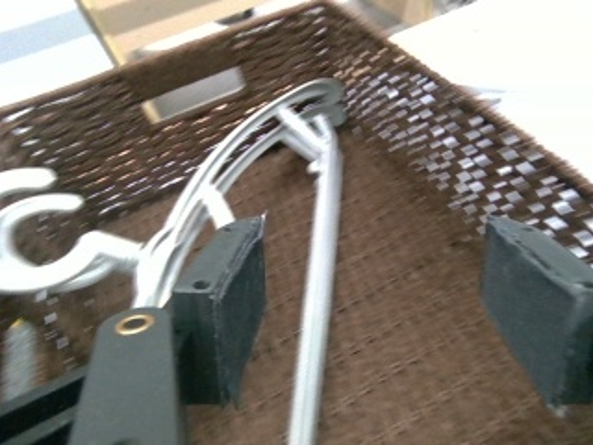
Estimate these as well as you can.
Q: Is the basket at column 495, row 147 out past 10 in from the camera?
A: No
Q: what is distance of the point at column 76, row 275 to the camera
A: 8.1 in
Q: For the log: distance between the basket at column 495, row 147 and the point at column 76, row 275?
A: 8.6 in
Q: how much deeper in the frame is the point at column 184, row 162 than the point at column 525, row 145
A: 7.4 in
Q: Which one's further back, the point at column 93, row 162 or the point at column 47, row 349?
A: The point at column 93, row 162
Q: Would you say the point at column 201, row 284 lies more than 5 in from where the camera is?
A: No
